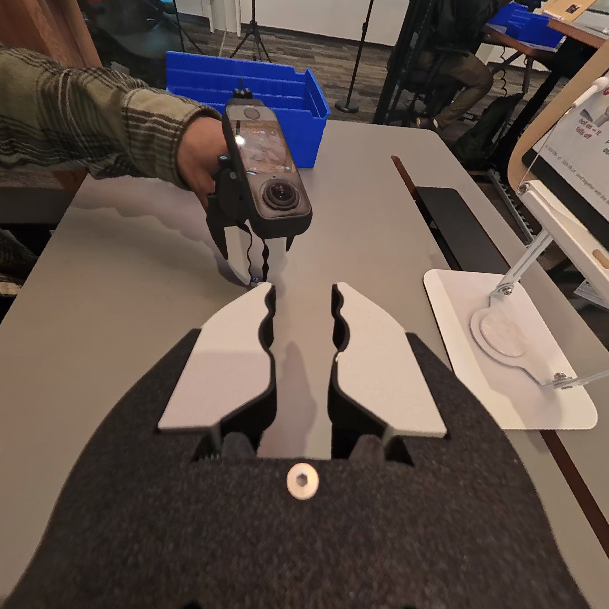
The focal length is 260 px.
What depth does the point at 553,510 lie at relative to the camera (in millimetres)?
246

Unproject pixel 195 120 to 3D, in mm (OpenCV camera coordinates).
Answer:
(-109, -185, 256)

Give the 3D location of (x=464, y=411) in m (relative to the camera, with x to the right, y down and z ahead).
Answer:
(0.042, 0.028, 0.067)

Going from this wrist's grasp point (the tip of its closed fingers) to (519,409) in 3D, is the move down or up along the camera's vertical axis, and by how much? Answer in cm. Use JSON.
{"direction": "down", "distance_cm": 13.0}

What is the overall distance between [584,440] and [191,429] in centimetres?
42.8

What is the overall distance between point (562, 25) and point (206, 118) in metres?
2.199

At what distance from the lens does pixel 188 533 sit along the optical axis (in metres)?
0.042

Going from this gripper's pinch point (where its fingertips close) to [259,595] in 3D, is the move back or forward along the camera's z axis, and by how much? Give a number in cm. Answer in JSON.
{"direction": "back", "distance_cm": 10.7}

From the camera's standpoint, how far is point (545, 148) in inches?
10.31

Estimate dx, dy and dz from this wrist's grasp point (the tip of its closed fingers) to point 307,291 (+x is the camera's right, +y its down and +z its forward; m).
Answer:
(0.004, -0.009, 0.208)

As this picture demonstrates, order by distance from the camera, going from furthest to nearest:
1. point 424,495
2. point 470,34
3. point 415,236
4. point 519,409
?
point 470,34 > point 415,236 > point 519,409 > point 424,495

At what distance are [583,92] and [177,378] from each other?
1.325ft

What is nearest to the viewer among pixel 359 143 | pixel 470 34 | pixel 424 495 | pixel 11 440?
pixel 424 495

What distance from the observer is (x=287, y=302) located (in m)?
0.337

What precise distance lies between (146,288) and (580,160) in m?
0.472

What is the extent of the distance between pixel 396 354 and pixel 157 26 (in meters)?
2.924

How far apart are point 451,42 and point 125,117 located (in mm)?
2412

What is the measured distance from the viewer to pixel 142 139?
0.862 feet

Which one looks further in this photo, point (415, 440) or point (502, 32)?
point (502, 32)

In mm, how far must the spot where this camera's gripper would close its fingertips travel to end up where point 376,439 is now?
95

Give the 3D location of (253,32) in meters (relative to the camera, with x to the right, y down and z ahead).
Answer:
(-0.507, -2.710, 2.546)

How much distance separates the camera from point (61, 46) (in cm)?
52.3

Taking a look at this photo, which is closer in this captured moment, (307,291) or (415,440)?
(415,440)

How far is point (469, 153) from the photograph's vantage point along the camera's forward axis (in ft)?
7.139

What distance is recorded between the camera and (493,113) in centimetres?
199.5

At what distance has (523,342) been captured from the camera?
33.6cm
